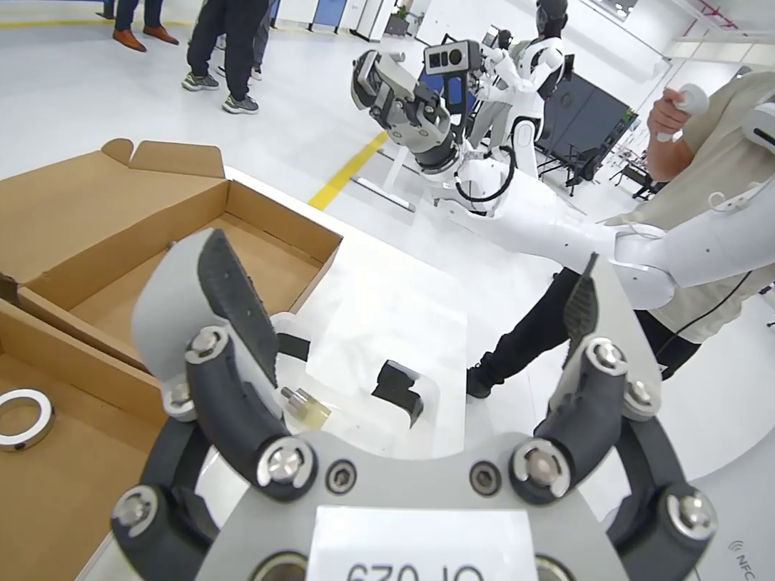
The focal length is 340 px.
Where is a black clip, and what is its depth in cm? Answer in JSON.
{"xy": [399, 392], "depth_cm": 38.2}
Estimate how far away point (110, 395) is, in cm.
29.3
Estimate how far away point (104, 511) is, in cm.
24.1
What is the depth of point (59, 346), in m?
0.270
